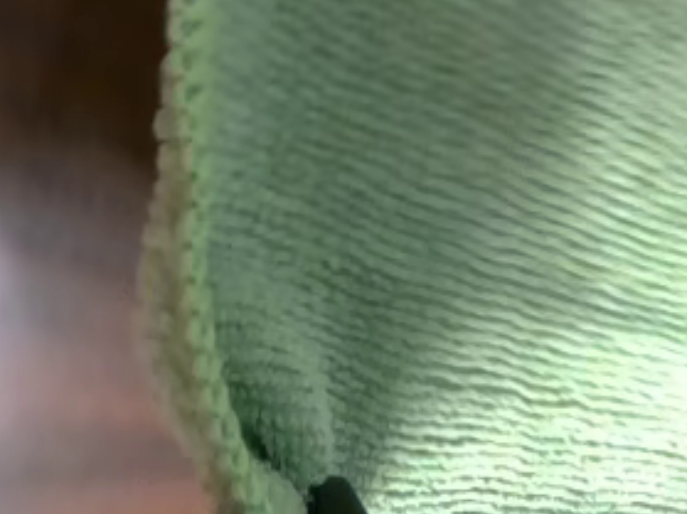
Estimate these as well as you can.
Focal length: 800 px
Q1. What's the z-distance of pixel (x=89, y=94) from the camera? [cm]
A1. It's roughly 9.4 centimetres from the lens.

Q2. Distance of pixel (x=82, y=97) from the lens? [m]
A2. Maybe 0.093 metres.

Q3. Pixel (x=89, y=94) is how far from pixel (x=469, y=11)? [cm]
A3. Looks like 4.8 centimetres.

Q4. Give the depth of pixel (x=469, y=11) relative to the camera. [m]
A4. That's 0.100 metres.

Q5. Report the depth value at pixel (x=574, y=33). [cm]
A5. Depth: 10.6 centimetres.

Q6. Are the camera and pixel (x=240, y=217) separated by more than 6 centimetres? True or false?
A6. True

